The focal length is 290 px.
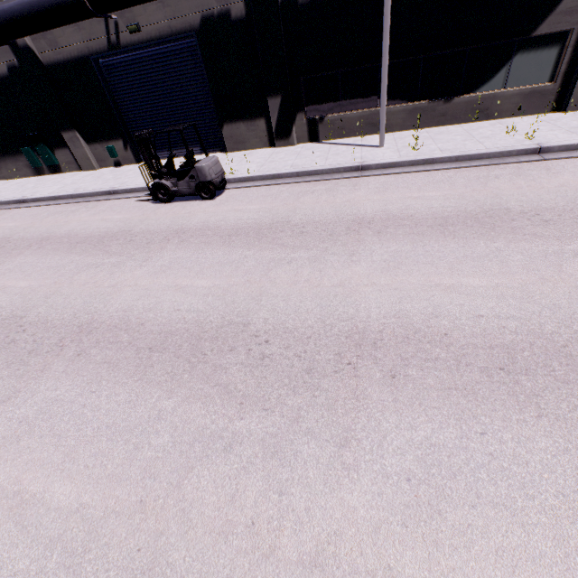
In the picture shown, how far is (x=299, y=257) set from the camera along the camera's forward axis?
6191 millimetres

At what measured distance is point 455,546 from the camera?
7.82 feet

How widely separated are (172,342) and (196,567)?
2.94 metres

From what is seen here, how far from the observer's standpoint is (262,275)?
590 cm

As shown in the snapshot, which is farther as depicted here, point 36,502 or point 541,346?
point 541,346

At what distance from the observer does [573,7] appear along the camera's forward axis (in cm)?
911

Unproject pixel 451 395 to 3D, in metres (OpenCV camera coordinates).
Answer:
(1.89, 1.24, 3.38)

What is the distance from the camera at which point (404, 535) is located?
2490 millimetres

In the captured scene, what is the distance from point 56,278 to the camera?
716 centimetres

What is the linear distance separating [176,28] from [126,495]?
15.1 metres

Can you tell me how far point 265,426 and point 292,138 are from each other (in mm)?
12555

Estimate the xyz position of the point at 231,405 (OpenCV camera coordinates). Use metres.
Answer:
(-0.74, 1.49, 3.71)

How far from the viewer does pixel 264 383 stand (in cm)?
389

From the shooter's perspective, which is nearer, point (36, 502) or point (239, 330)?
point (36, 502)

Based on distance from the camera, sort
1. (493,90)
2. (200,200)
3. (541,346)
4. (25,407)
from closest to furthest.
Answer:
(541,346) → (25,407) → (200,200) → (493,90)

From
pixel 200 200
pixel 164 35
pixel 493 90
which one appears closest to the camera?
pixel 200 200

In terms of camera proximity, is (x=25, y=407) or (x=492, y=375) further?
(x=25, y=407)

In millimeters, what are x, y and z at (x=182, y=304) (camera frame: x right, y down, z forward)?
(-2031, 302, 5531)

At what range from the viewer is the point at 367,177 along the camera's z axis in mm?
9289

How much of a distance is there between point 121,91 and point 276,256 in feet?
43.6

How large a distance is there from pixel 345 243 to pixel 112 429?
521 cm

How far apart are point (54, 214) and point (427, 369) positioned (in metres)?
14.0

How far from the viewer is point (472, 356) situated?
12.2ft
